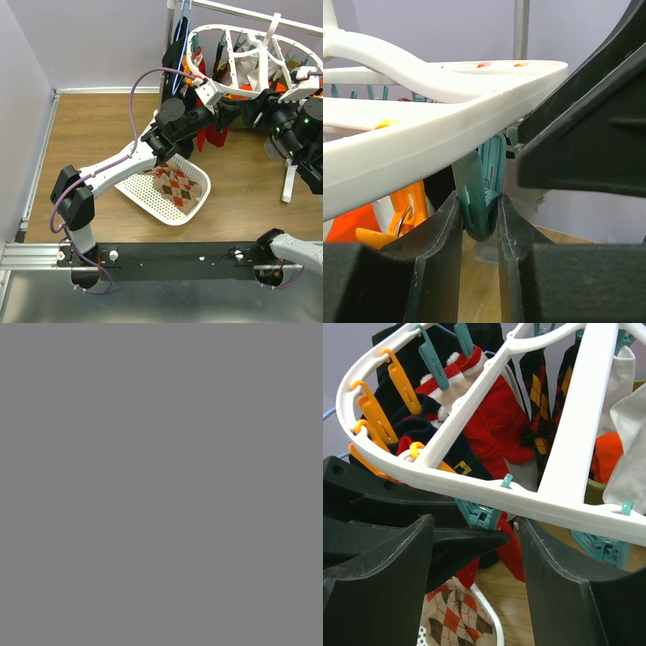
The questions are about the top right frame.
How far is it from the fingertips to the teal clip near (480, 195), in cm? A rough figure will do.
Measured from the fingertips, the teal clip near (480, 195) is 3 cm away.
